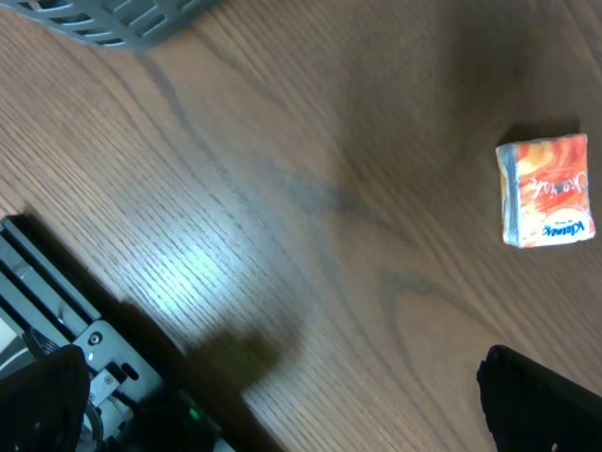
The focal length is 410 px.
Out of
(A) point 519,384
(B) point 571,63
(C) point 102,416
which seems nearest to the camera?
(A) point 519,384

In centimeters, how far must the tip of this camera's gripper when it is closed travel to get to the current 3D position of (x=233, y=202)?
22.8

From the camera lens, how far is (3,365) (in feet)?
1.050

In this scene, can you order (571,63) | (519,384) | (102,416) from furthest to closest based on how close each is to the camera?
(571,63) > (102,416) > (519,384)

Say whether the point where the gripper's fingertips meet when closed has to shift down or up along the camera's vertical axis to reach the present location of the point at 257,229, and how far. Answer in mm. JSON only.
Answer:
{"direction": "up", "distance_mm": 31}

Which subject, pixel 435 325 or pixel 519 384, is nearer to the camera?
pixel 519 384

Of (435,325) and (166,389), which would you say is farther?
(435,325)

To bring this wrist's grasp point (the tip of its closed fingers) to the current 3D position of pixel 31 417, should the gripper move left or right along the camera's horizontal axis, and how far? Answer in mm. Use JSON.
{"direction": "left", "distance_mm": 45}

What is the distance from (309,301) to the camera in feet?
1.042

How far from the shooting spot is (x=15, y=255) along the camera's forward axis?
0.298 meters

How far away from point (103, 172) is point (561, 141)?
330 mm

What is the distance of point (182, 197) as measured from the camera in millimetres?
312

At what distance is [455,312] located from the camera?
0.318 meters

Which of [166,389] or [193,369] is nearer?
[166,389]

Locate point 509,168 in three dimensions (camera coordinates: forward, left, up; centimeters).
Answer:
(29.1, -14.5, 4.0)

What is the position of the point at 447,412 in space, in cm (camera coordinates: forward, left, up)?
(32.4, -11.4, -14.6)

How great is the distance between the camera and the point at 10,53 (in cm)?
30.4

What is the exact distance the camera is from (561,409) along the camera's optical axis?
7.1 cm

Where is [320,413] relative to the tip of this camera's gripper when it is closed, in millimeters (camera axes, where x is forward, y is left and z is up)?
(229, -21, -115)

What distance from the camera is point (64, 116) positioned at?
30.7 cm

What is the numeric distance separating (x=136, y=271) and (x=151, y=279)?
0.013 metres

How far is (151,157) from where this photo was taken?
31.0cm

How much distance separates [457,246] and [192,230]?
203 mm

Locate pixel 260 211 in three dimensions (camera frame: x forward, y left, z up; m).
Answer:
(0.313, 0.032, 0.011)

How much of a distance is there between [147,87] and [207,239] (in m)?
0.125

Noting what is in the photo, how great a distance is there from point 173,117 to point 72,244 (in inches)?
5.10

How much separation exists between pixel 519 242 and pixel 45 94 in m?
0.370
